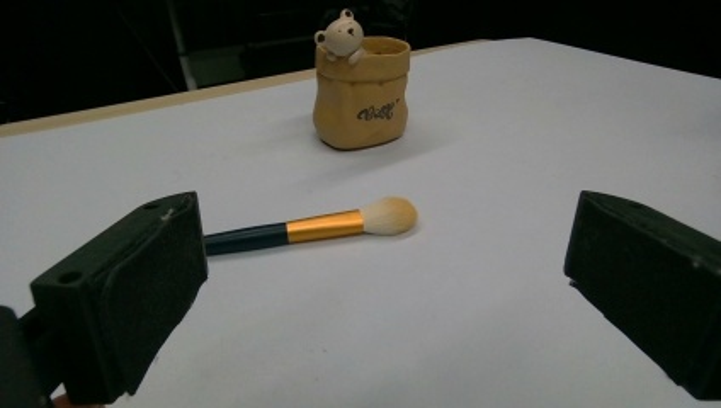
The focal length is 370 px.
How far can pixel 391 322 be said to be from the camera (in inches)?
6.84

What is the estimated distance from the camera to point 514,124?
1.162 ft

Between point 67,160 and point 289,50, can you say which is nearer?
point 67,160

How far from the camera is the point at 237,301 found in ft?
0.600

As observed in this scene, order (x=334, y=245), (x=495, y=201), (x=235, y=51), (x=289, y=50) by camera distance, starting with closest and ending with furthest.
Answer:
(x=334, y=245)
(x=495, y=201)
(x=289, y=50)
(x=235, y=51)

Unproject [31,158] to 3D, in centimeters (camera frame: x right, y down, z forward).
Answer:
(-26.4, -3.6, 29.3)

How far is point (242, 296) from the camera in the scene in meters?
0.186

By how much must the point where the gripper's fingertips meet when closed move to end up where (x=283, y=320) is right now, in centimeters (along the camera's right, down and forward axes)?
(-4.6, 4.8, 6.1)

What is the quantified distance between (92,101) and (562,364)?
181.7 centimetres

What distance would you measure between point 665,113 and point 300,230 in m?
0.408

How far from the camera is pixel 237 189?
261 millimetres

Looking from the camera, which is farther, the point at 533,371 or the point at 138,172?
the point at 138,172

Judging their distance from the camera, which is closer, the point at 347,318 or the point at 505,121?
the point at 347,318

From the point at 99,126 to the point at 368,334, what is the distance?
33.4cm

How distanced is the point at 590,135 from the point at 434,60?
25.9cm

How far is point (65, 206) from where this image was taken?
0.243 meters

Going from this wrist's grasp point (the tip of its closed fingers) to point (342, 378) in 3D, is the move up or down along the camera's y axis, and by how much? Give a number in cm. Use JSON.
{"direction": "down", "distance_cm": 6.4}

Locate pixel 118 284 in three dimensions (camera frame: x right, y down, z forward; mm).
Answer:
(-40, 13, 61)

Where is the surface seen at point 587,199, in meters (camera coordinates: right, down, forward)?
(0.051, -0.001, 0.083)

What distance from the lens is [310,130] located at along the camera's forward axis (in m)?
0.344

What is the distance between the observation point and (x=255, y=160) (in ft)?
0.967

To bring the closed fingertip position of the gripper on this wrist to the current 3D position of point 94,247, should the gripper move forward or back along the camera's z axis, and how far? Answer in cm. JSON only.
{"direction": "back", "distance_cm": 4.9}

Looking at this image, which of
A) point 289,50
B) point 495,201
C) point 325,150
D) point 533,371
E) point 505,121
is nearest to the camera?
point 533,371

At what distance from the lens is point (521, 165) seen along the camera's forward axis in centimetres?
29.2

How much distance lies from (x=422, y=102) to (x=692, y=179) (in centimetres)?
23.8

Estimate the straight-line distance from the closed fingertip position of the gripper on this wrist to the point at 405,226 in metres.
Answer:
0.113

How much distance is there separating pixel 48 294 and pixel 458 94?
422mm
